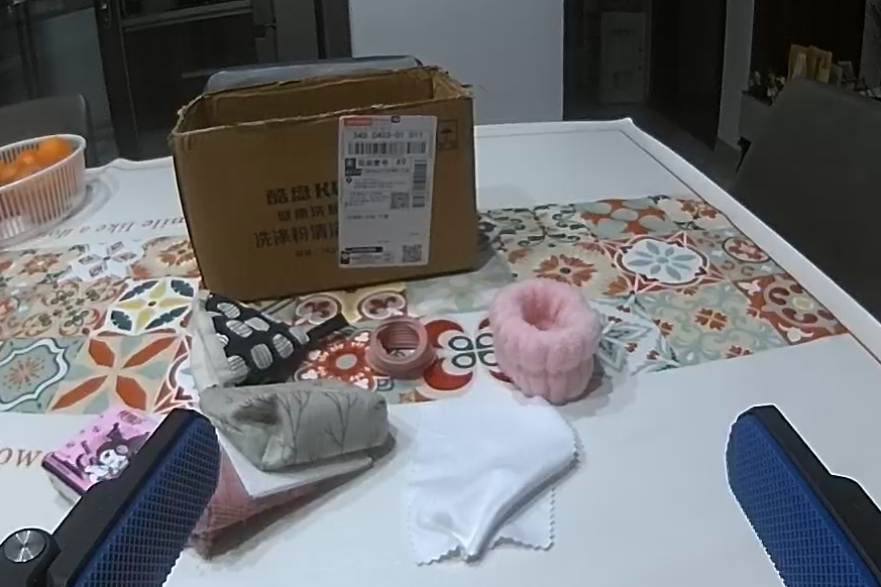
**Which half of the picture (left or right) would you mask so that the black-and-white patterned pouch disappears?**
left

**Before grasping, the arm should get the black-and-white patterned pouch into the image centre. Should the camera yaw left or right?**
left

